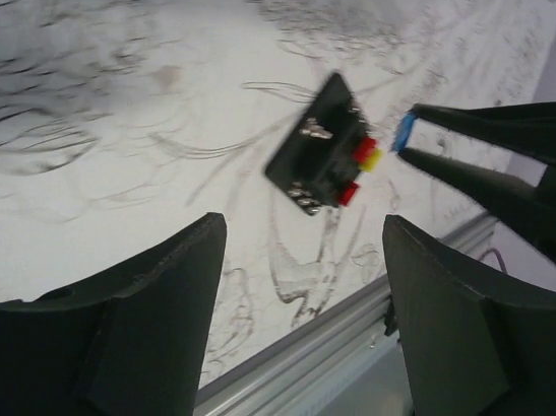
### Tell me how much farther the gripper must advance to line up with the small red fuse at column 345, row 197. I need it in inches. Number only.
3.5

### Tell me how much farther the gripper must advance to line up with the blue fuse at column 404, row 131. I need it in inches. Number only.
2.2

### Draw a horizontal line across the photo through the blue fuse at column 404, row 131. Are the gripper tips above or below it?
below

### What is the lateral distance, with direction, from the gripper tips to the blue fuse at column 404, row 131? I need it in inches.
right: 2.1

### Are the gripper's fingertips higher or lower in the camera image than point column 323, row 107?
lower

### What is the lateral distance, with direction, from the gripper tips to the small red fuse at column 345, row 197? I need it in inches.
right: 1.3

